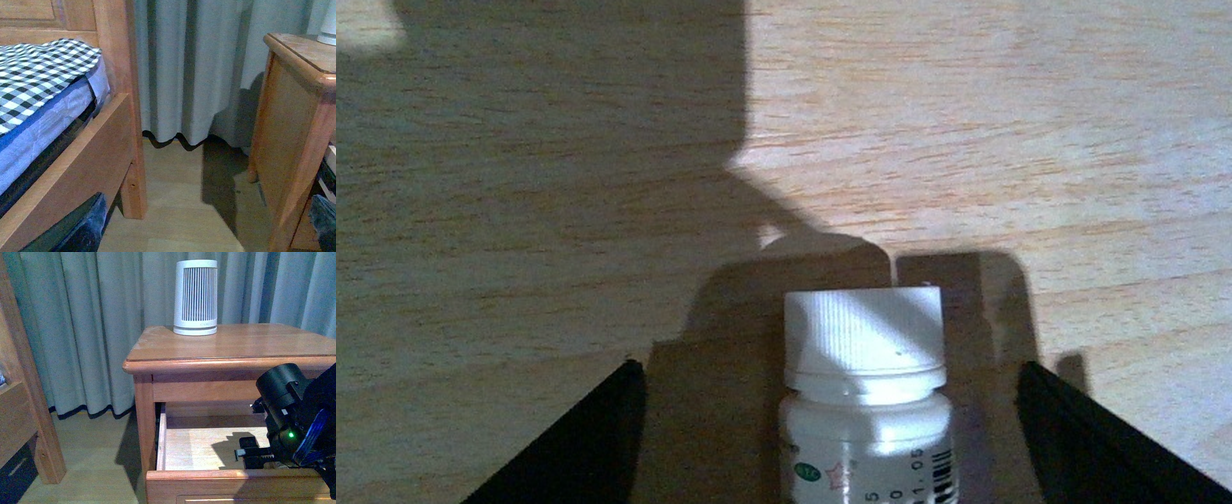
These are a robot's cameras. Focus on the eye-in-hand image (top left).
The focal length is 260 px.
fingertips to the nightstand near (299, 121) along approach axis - 13 in
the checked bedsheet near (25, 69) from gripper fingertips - 14 in
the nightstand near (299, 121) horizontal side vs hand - right
